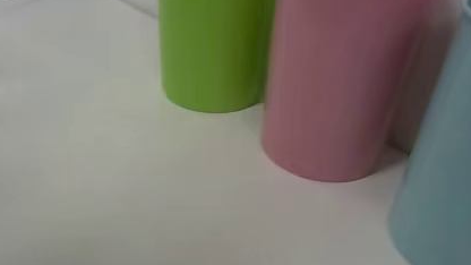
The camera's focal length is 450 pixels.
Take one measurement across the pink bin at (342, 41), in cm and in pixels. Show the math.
Actual size ≈ 13.4 cm
Edges: (271, 55), (405, 67)
Size in the image = √((405 − 271)² + (67 − 55)²) = 135 px
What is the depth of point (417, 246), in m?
0.40
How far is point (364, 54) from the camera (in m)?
0.41
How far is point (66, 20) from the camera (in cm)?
85.4
